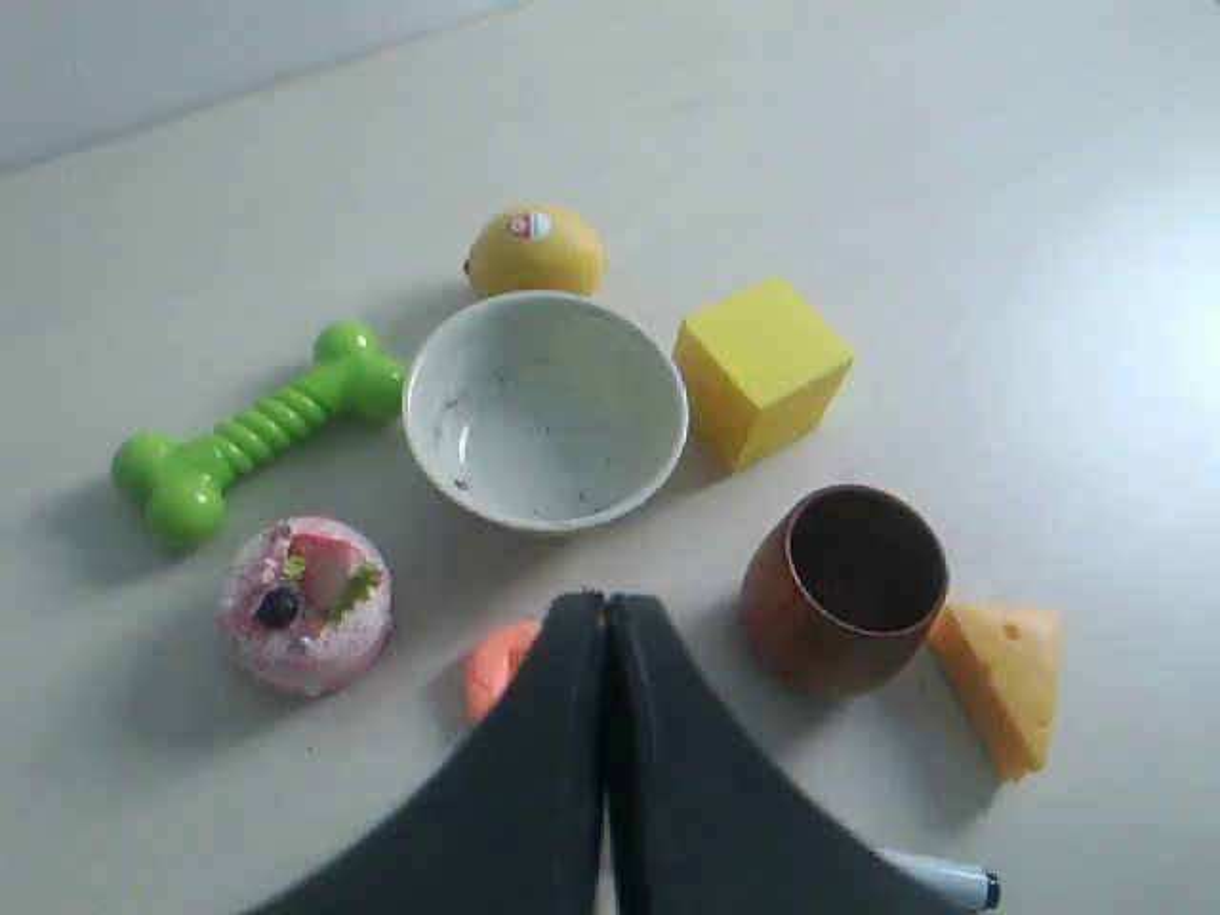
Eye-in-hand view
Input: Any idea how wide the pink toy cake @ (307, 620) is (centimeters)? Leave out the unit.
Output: 6.6
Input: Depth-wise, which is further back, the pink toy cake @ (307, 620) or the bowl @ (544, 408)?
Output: bowl
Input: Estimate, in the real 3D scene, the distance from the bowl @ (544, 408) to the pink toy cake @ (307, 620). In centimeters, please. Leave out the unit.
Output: 15.9
